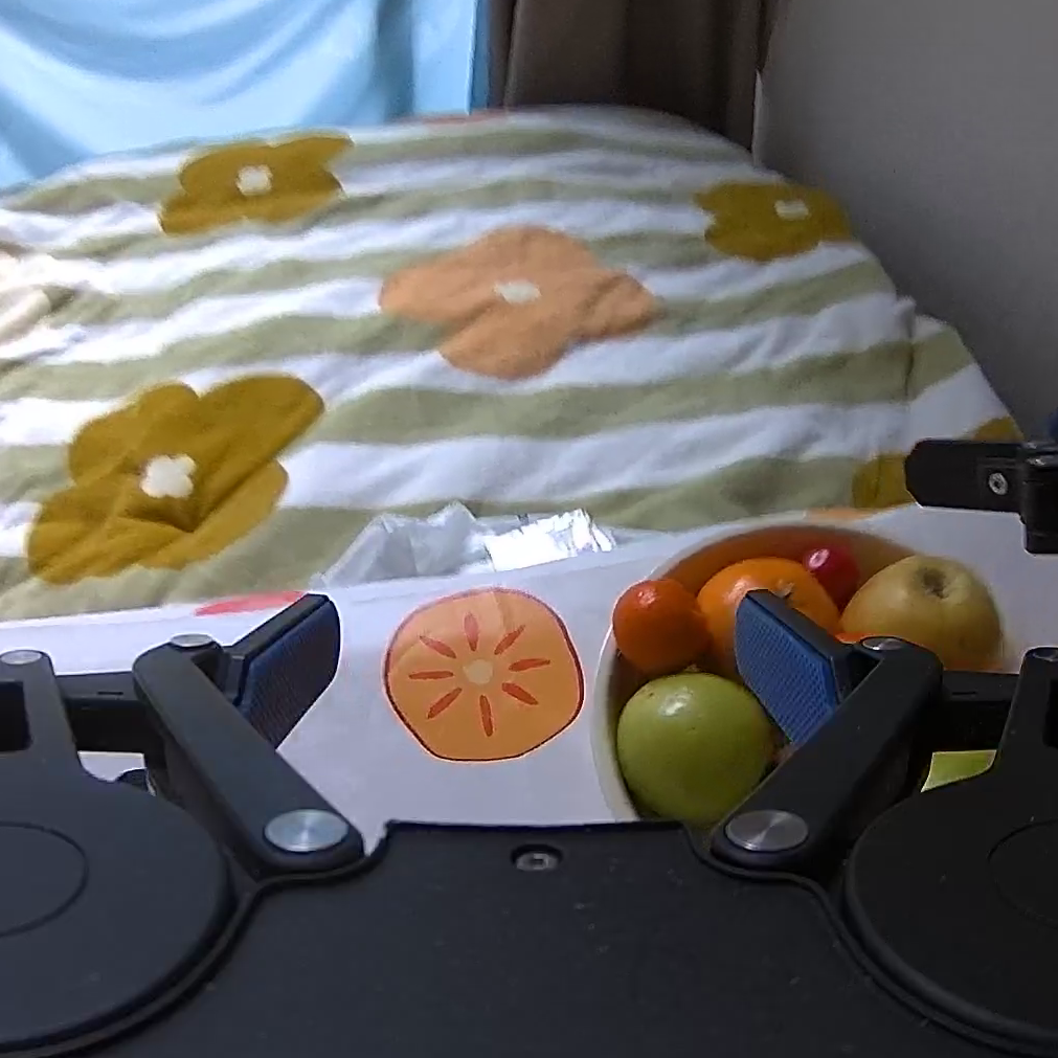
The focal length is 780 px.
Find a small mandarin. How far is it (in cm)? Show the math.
Position in the image: (656, 626)
Edge pixels: (615, 641), (701, 612)
Apparent size = √((701 − 615)² + (641 − 612)²) = 91 px
Actual size ≈ 3.4 cm
Depth = focal length × actual size / apparent size = 780 × 3.4 / 91 = 29.1 cm
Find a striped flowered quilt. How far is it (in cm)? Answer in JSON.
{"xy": [447, 331], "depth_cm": 78.6}
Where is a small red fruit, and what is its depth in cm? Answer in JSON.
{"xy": [831, 568], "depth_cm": 32.3}
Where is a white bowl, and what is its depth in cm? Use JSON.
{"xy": [611, 699], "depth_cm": 27.4}
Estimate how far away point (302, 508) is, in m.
0.591
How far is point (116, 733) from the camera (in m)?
0.087
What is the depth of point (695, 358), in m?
0.782
